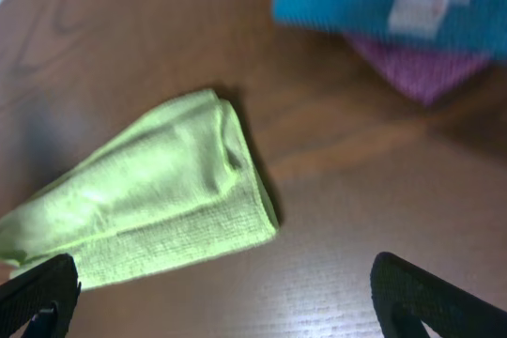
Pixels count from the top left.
<question>In image terms, is the blue cloth at 482,24 left of the end effector? Reply YES or NO.</question>
<answer>NO</answer>
<question>Whether the green cloth at 159,206 is to the gripper's right. Reply YES or NO.</question>
<answer>NO</answer>
<question>How far does the camera sit from the green cloth at 159,206? Give it in mm. No need to be exact. Just the number.</question>
<answer>233</answer>
<question>Operator here: in the gripper camera, should I jog up or down to aim at the blue cloth at 482,24?</question>
<answer>up</answer>
